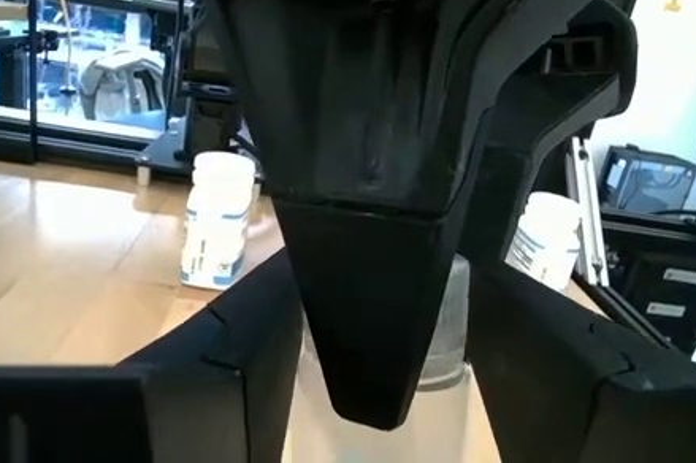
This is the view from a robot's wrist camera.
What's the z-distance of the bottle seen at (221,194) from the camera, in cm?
About 32.2 cm.

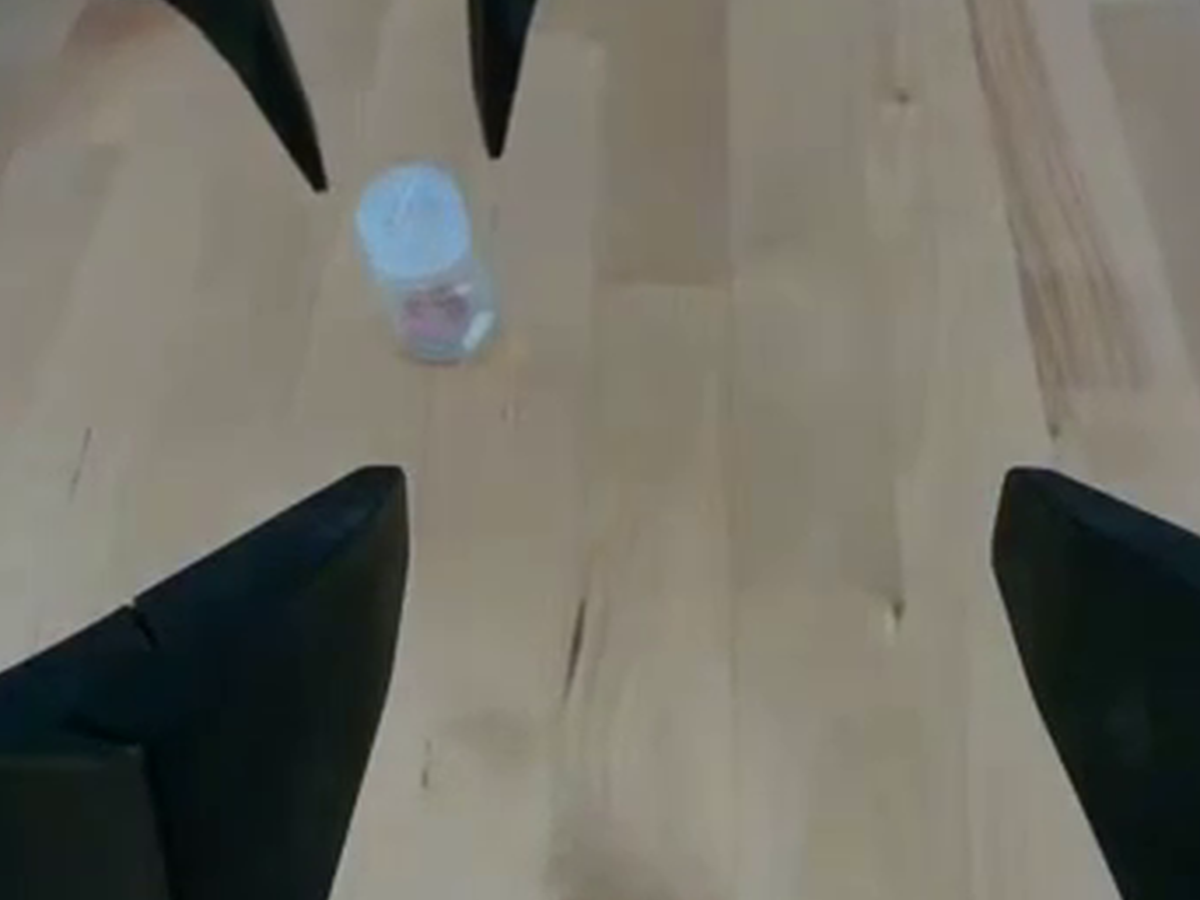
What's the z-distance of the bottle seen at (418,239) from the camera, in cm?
About 33.1 cm.

